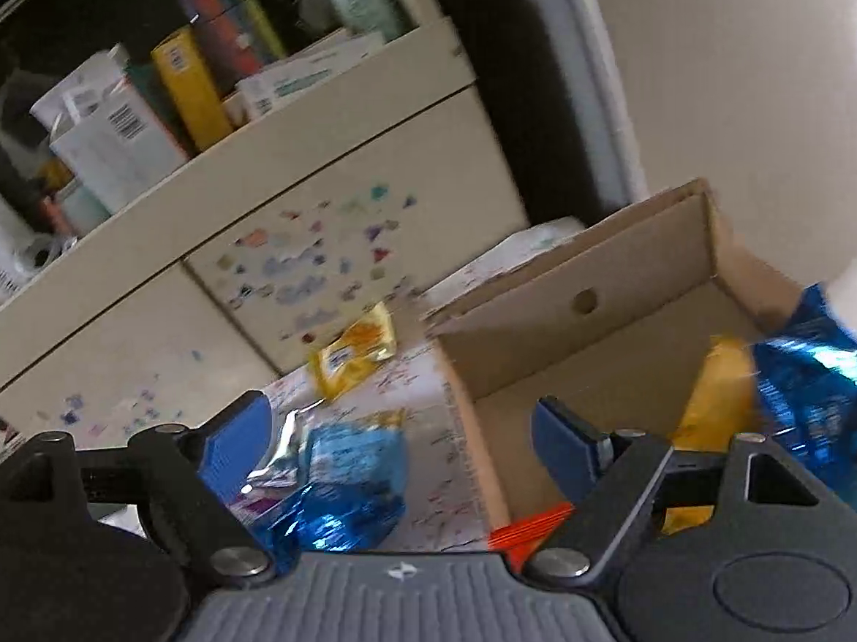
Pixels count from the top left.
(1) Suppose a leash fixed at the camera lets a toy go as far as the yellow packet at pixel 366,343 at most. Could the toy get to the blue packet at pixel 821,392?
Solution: Yes.
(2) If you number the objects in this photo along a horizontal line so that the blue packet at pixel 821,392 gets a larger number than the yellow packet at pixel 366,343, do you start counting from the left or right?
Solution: Left.
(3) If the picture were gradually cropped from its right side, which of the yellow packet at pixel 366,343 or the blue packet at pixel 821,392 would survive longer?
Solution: The yellow packet.
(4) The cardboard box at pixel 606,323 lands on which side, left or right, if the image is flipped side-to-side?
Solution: Left.
